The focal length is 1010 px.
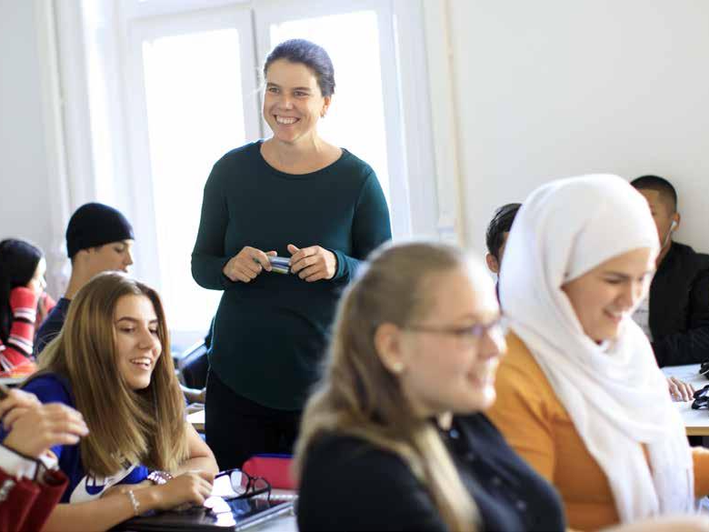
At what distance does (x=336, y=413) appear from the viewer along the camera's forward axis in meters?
1.51

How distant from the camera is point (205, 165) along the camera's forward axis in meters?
5.52

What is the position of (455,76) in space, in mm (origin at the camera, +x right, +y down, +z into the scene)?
(475, -885, 4740)

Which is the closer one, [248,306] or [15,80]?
[248,306]

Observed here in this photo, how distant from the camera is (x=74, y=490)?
2226 millimetres

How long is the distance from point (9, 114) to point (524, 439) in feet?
14.9

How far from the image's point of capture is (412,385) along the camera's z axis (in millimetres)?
1528

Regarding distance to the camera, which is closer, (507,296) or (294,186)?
(507,296)

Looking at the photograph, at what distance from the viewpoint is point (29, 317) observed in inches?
195

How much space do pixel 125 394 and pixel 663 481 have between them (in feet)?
4.02

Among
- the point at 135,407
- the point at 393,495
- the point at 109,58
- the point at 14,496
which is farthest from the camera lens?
the point at 109,58

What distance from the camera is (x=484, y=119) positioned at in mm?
4717

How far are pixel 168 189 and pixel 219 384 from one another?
9.87 ft

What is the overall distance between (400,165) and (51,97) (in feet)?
6.33

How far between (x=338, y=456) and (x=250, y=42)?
4171 millimetres

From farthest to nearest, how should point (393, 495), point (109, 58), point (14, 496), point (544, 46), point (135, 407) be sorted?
point (109, 58) → point (544, 46) → point (135, 407) → point (14, 496) → point (393, 495)

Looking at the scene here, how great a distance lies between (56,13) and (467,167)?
238cm

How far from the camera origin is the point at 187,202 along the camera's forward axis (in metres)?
5.61

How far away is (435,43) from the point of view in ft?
15.4

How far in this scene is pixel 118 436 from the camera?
234 centimetres

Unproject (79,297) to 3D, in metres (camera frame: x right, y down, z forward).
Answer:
(-0.67, 0.08, 2.46)

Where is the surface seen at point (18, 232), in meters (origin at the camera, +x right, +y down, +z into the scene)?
(-1.88, -0.19, 5.66)

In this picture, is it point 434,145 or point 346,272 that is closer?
point 346,272
